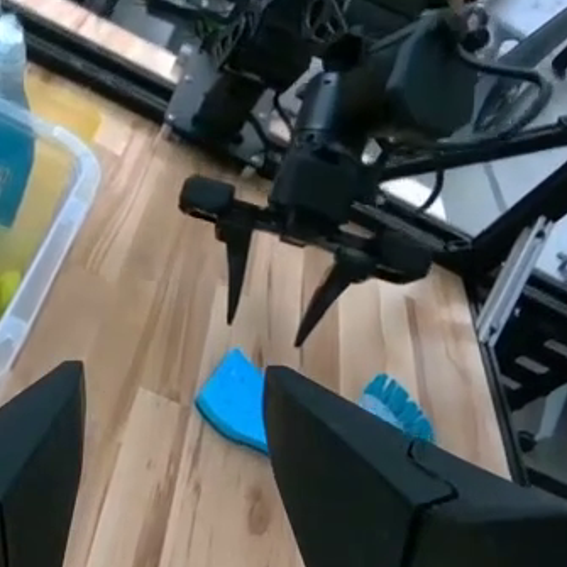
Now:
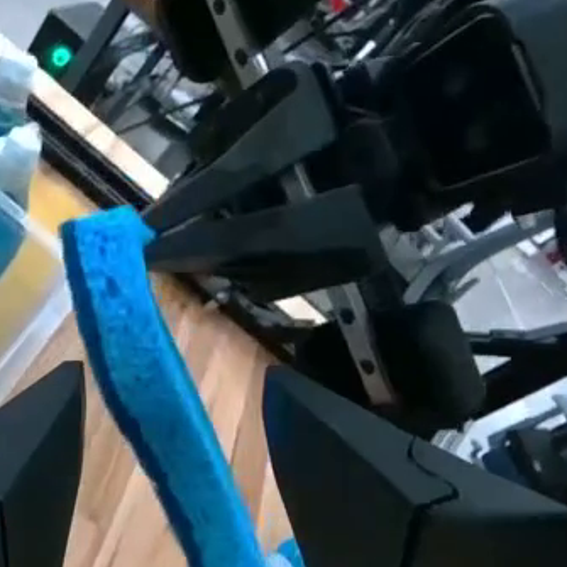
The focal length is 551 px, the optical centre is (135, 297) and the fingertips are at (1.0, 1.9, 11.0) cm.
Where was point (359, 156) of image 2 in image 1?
out of view
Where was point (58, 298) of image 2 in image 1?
[80, 185]
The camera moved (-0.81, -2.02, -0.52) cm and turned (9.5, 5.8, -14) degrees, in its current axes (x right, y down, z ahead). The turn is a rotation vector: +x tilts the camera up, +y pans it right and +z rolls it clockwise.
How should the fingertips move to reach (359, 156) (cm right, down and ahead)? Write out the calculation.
In image 1: out of view, so can't triangulate
Depth ≈ 18.2 cm
Right of the camera = (x − centre x) × depth ÷ focal length = (359 − 135) × 18.2 ÷ 551 = 7.4 cm
Down from the camera = (y − centre y) × depth ÷ focal length = (156 − 297) × 18.2 ÷ 551 = -4.7 cm
From the fingertips = (right, down, depth) − fingertips = (7.4, -4.7, 18.2) − (1.0, 1.9, 11.0) = (6.4, -6.6, 7.2) cm
Is that point where the fingertips would close? no
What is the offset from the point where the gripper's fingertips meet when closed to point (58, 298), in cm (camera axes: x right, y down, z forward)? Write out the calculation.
In image 1: (80, 185)
Lens distortion: small
Corrected for the turn = (80, 185) rotated by (-9.5, -5.8, 14) degrees = (43, 260)
Parallax in y = 260 − 298 = -38 px
Pixels from centre = 260 − 297 = -37 px
Depth = (focal length × move down − pixels from centre × move ahead) ÷ parallax = (551 × (-2.02) − (-37) × (-0.52)) ÷ (-38) = (-1113.02 − 19.24) ÷ (-38) = -1132.26 ÷ (-38) = 29.8 cm
Right of the camera = (x − centre x) × depth ÷ focal length = (58 − 135) × 29.8 ÷ 551 = -4.2 cm
Down from the camera = (y − centre y) × depth ÷ focal length = (298 − 297) × 29.8 ÷ 551 = 0.1 cm
From the fingertips = (right, down, depth) − fingertips = (-4.2, 0.1, 29.8) − (1.0, 1.9, 11.0) = (-5.2, -1.8, 18.8) cm
Is that point where the fingertips would close? no
